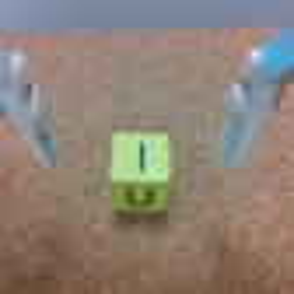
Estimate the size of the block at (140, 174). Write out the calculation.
True span: about 4.7 cm
Edges: (140, 134), (140, 211)
Apparent span = 211 - 134 = 77 px
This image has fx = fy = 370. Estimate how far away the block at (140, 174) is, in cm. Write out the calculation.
Depth = focal length * true span / apparent span = 370 * 4.7 / 77 = 22.6 cm
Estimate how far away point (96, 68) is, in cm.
30.8
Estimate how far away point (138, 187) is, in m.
0.208
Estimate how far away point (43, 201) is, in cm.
23.3
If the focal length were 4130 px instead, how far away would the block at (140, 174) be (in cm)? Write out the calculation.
Depth = focal length * true span / apparent span = 4130 * 4.7 / 77 = 252.1 cm
